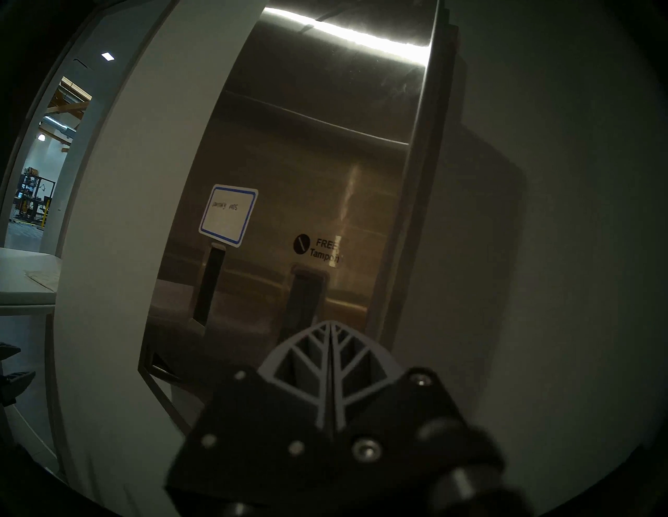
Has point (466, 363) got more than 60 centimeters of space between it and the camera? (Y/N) N
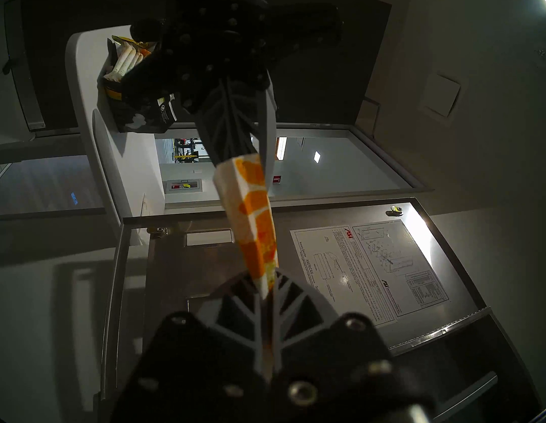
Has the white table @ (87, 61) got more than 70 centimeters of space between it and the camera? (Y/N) N
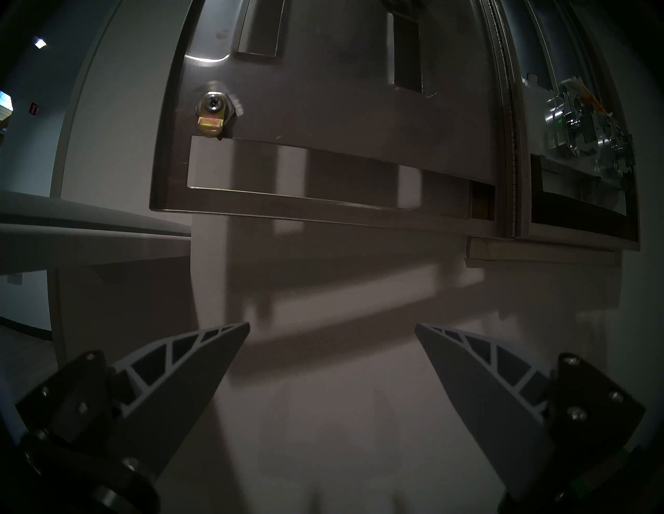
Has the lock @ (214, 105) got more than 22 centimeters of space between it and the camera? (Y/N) N
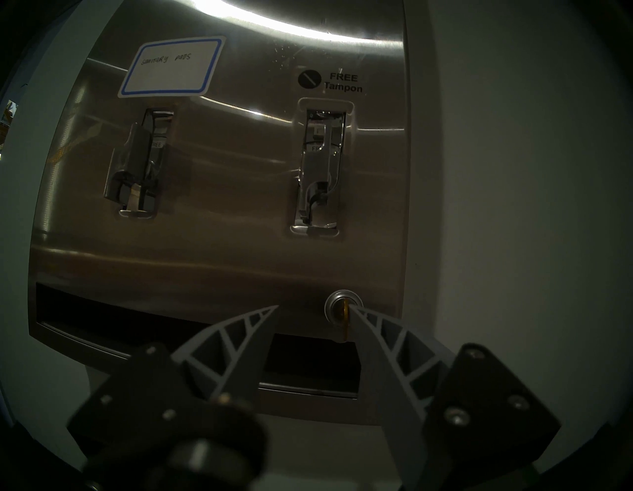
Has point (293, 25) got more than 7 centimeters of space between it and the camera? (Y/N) Y
